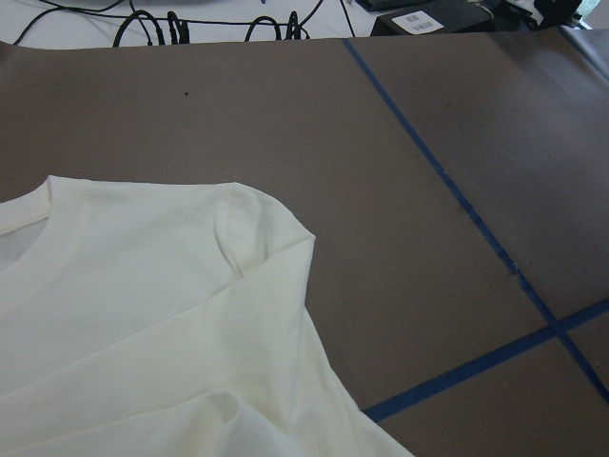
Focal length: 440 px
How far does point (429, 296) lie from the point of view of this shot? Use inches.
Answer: About 13.8 inches from the camera.
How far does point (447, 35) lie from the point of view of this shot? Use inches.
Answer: About 23.9 inches from the camera.
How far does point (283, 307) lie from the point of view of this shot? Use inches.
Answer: About 11.6 inches from the camera.
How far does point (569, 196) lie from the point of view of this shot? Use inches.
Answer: About 18.2 inches from the camera.
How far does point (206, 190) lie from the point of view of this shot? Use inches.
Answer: About 14.0 inches from the camera.
